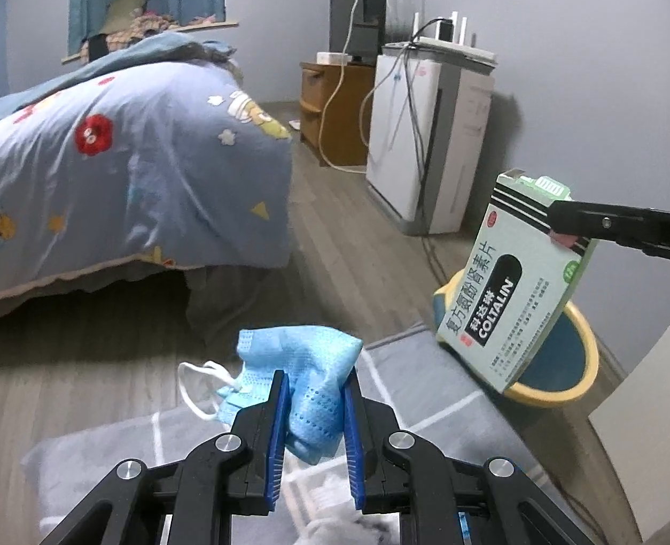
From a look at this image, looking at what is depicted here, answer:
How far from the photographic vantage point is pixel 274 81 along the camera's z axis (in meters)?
2.647

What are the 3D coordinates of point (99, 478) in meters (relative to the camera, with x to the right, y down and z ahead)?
(-0.233, 0.201, 0.214)

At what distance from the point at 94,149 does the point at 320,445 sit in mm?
579

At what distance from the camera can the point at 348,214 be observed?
3.746 ft

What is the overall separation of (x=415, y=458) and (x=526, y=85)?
1.057 metres

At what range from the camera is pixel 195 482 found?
0.056 m

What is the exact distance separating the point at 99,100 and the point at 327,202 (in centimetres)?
88.8

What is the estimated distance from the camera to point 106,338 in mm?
618

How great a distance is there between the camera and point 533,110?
744mm

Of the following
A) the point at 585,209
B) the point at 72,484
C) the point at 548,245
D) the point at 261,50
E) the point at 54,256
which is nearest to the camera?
the point at 585,209

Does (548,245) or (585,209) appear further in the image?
(548,245)

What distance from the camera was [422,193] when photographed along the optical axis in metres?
0.976

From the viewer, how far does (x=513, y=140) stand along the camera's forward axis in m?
0.853

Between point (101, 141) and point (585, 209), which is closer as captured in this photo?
point (585, 209)

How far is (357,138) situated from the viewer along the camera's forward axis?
4.806ft

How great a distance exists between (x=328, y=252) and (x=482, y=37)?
92.6cm

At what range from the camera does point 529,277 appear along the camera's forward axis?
6.83 inches

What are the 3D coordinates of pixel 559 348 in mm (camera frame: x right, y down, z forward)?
(375, 116, 442)

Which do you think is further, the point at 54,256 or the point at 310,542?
the point at 54,256

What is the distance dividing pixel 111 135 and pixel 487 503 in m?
0.618

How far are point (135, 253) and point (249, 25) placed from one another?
9.145 feet

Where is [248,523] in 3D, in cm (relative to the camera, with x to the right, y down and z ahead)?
(-7.3, 21.8, 21.8)

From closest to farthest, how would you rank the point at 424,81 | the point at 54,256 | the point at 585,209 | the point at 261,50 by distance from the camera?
the point at 585,209
the point at 54,256
the point at 424,81
the point at 261,50
